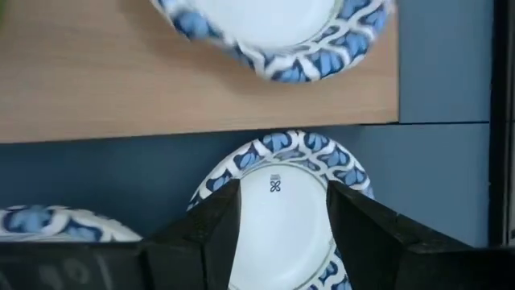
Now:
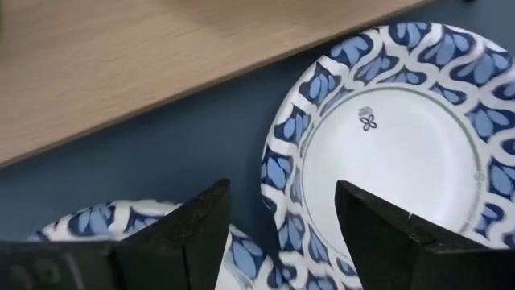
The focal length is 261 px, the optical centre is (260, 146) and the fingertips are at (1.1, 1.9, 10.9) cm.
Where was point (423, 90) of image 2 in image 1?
[316, 175]
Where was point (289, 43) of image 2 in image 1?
[235, 124]
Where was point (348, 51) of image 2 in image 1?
[274, 142]
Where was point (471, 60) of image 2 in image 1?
[345, 169]
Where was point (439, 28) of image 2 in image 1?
[333, 145]
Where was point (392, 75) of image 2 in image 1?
[299, 160]
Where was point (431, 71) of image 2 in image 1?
[323, 166]
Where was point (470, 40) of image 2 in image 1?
[347, 158]
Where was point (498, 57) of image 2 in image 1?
[359, 173]
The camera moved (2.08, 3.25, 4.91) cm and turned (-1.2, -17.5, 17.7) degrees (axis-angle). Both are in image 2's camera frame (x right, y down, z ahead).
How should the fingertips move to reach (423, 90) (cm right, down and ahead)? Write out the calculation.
Same point in image 1: (316, 175)
Lens distortion: small
Corrected for the turn = (316, 175) rotated by (1.2, 17.5, -17.7) degrees = (413, 139)
Disparity in y = 139 - 90 = 49 px
Pixels from centre = 139 - 146 = -7 px
Depth = (focal length * move down - pixels from centre * move ahead) / disparity = (261 * 3.25 - (-7) * 4.91) / 49 = (848.25 - (-34.37)) / 49 = 882.62 / 49 = 18.0 cm
Right of the camera: about 11.4 cm
Down from the camera: about -3.9 cm
From the fingertips = (right, down, depth) - fingertips = (11.4, -3.9, 18.0) - (1.1, 1.9, 10.9) = (10.3, -5.8, 7.1) cm
Between the fingers? no
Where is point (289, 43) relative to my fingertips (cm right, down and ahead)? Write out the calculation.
Same point in image 1: (235, 124)
Lens distortion: small
Corrected for the turn = (235, 124) rotated by (1.2, 17.5, -17.7) degrees = (308, 115)
Disparity in y = 115 - 43 = 72 px
Pixels from centre = 115 - 146 = -31 px
Depth = (focal length * move down - pixels from centre * move ahead) / disparity = (261 * 3.25 - (-31) * 4.91) / 72 = (848.25 - (-152.21)) / 72 = 1000.46 / 72 = 13.9 cm
Right of the camera = (x - centre x) * depth / focal length = (289 - 260) * 13.9 / 261 = 1.5 cm
Down from the camera = (y - centre y) * depth / focal length = (43 - 146) * 13.9 / 261 = -5.5 cm
From the fingertips = (right, down, depth) - fingertips = (1.5, -5.5, 13.9) - (1.1, 1.9, 10.9) = (0.4, -7.4, 3.0) cm
Between the fingers? no
